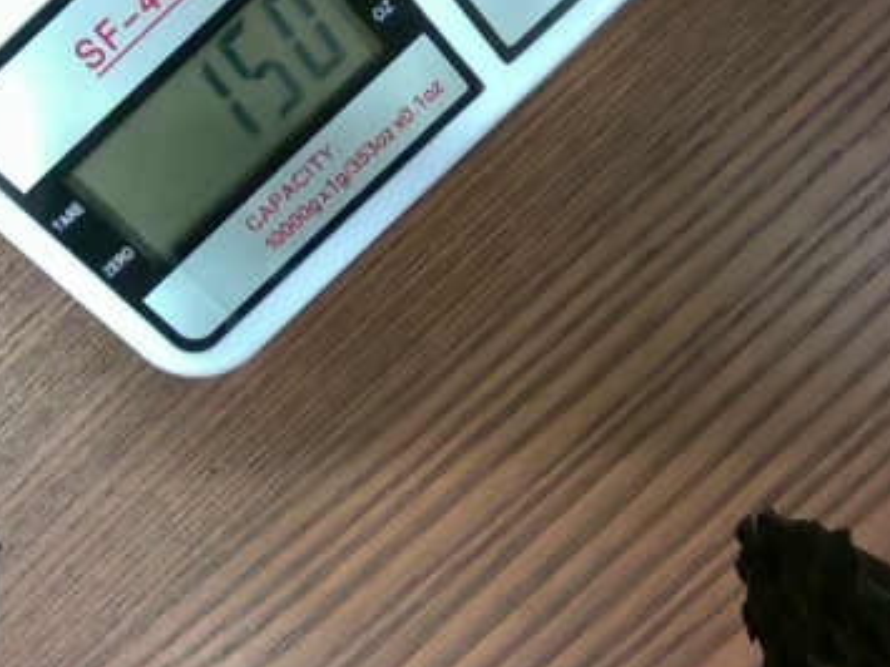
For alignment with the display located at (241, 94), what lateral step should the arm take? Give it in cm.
left: 2.3 cm
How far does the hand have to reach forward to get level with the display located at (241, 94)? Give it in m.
about 0.058 m
